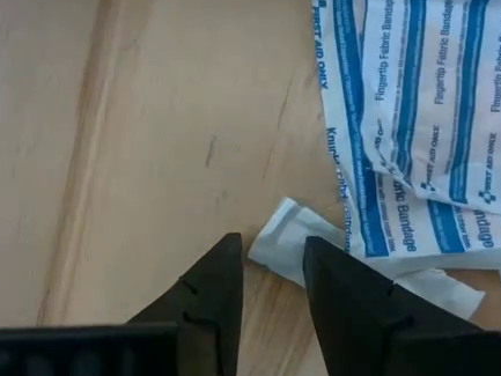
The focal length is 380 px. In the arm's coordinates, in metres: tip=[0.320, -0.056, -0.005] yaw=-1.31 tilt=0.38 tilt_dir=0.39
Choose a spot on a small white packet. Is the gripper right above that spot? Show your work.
Small white packet: pixel (275, 223)
Going straight down, the gripper lands at: (278, 251)
Gap right in the picture ≈ -0.001 m
Gap up in the picture ≈ 0.009 m
Picture right, in the arm's axes = (cos(yaw), sin(yaw)) = (cos(-1.31), sin(-1.31)) = (0.258, -0.966)
Picture up, in the arm's axes = (-sin(yaw), cos(yaw)) = (0.966, 0.258)
Move = gap right × picture right + gap up × picture up = -0.001 × (0.258, -0.966) + 0.009 × (0.966, 0.258) = (0.008, 0.003) m
Target = tip + move = (0.320, -0.056) + (0.008, 0.003) = (0.328, -0.053) m
Distance to move = √(0.008² + 0.003²) = 0.009 m
Lined up (within 0.02 m)? 0.009 < 0.02, so yes
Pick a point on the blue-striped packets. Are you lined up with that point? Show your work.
Blue-striped packets: pixel (461, 102)
Going straight down, the gripper lands at: (278, 251)
Gap right in the picture ≈ 0.046 m
Gap up in the picture ≈ 0.040 m
Picture right, in the arm's axes = (cos(yaw), sin(yaw)) = (cos(-1.31), sin(-1.31)) = (0.258, -0.966)
Picture up, in the arm's axes = (-sin(yaw), cos(yaw)) = (0.966, 0.258)
Move = gap right × picture right + gap up × picture up = 0.046 × (0.258, -0.966) + 0.040 × (0.966, 0.258) = (0.051, -0.034) m
Target = tip + move = (0.320, -0.056) + (0.051, -0.034) = (0.371, -0.090) m
Distance to move = √(0.051² + (-0.034)²) = 0.061 m
Lined up (within 0.02 m)? 0.061 ≥ 0.02, so no
